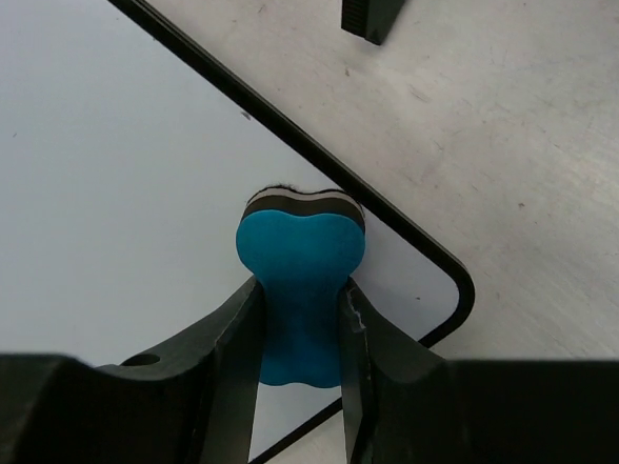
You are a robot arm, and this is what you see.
viewer distance to the surface at (434, 156): 7 in
camera distance the surface at (424, 43) minus the surface at (244, 403): 3 in
distance between the surface at (447, 337) and the surface at (424, 43): 5 in
d(the surface at (559, 310), the surface at (434, 156)): 3 in
the surface at (447, 337) camera range: 6 in
more distant: the surface at (559, 310) or the surface at (210, 409): The surface at (559, 310)
